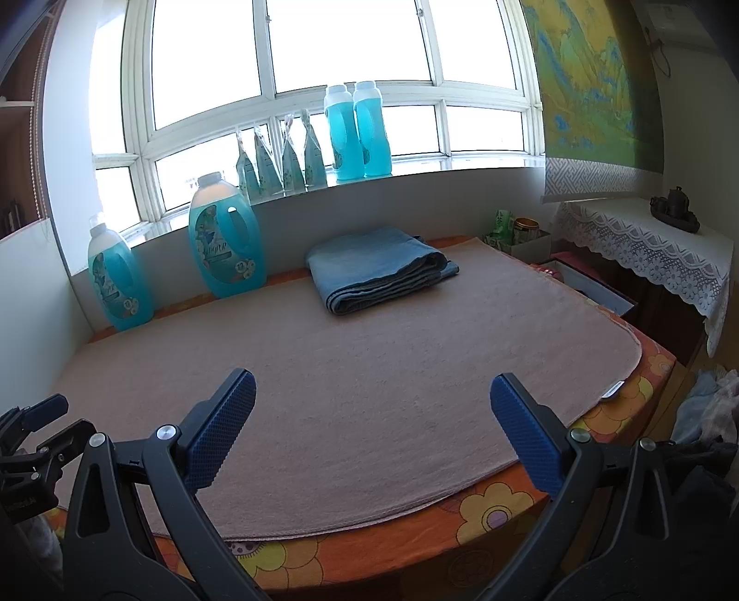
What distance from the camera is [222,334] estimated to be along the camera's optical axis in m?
0.445

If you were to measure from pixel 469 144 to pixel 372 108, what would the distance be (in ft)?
3.572

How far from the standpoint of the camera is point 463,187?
0.704m

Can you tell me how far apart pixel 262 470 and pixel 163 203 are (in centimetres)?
136.1

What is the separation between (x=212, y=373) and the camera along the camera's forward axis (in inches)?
13.87

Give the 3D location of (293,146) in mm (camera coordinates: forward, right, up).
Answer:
(683, -211, 398)

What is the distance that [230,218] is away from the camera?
1.741ft

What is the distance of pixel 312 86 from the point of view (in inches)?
41.97

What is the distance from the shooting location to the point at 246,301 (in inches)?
21.36

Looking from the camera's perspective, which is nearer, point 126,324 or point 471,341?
point 471,341

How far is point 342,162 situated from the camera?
0.699 m

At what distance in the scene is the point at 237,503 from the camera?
181mm

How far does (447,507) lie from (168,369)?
43.7 cm

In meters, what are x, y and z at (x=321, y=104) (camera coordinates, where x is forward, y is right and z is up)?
(1.060, -0.220, 0.840)

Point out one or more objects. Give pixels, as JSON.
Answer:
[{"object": "lace-covered side table", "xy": [647, 241]}]

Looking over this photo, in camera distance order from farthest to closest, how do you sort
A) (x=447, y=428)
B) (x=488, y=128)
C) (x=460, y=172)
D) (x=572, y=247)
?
1. (x=488, y=128)
2. (x=572, y=247)
3. (x=460, y=172)
4. (x=447, y=428)

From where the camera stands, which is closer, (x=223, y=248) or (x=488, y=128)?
(x=223, y=248)

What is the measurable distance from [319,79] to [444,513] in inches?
59.61
